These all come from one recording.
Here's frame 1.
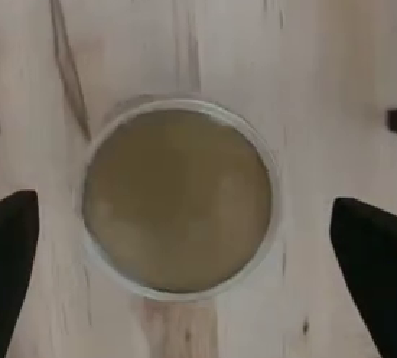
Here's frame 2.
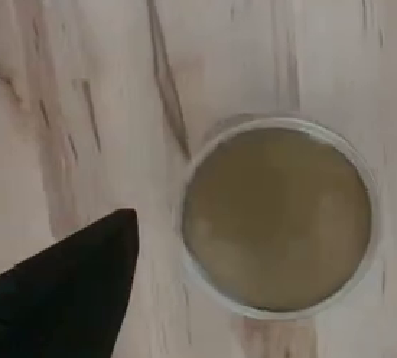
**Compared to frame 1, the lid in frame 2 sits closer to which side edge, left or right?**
right

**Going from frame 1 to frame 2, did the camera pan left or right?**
left

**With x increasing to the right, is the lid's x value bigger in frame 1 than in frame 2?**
no

